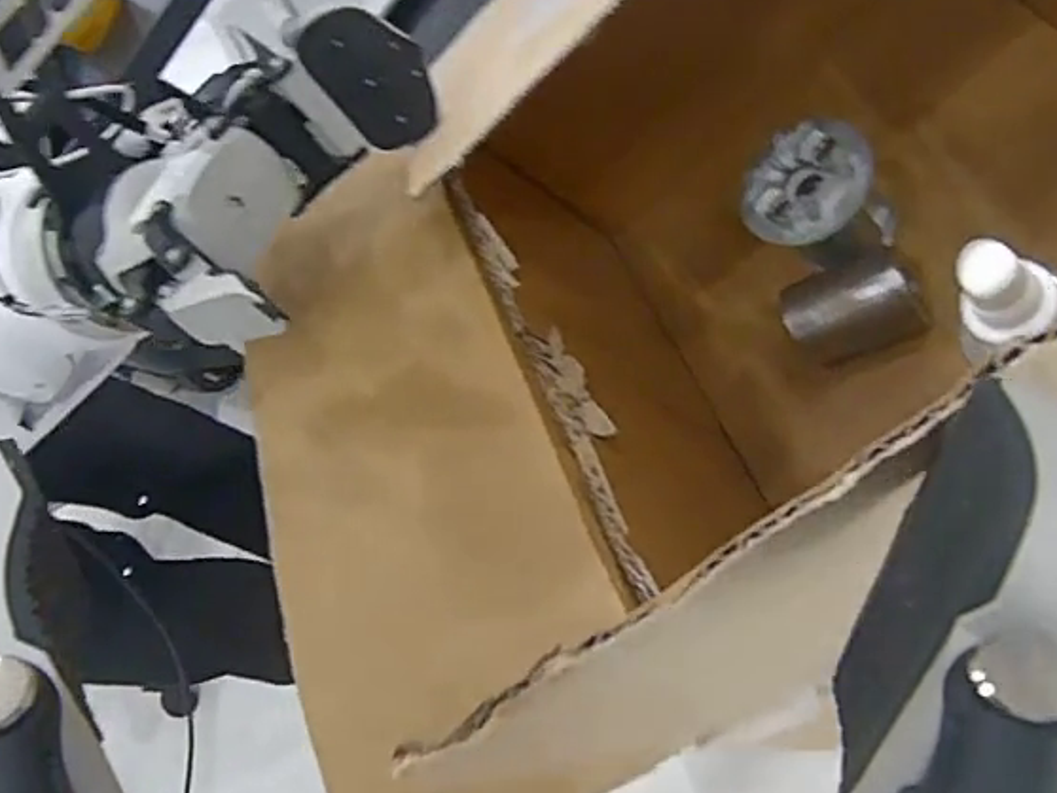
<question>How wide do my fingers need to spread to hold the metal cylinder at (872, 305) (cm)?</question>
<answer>About 3.9 centimeters.</answer>
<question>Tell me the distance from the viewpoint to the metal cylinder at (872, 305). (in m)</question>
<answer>About 0.374 meters.</answer>
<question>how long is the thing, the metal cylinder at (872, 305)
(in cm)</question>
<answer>About 5.7 centimeters.</answer>
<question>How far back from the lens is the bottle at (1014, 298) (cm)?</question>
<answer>About 25.4 centimeters.</answer>
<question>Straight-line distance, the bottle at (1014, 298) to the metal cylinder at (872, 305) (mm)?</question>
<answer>About 121 millimeters.</answer>
